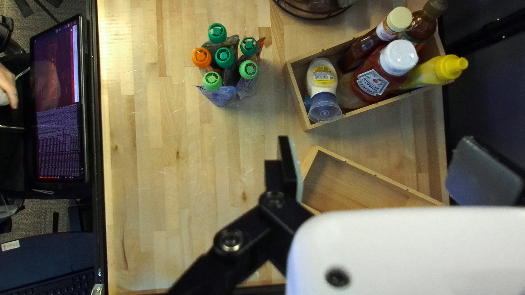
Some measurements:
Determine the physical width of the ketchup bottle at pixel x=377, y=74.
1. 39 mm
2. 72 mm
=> 2. 72 mm
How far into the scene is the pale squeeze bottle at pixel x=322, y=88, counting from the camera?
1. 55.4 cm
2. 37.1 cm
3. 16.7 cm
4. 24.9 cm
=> 1. 55.4 cm
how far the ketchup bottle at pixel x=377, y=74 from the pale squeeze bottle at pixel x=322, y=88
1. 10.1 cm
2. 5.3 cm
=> 1. 10.1 cm
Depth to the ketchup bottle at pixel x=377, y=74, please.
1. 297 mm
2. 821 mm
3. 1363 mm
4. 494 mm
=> 4. 494 mm
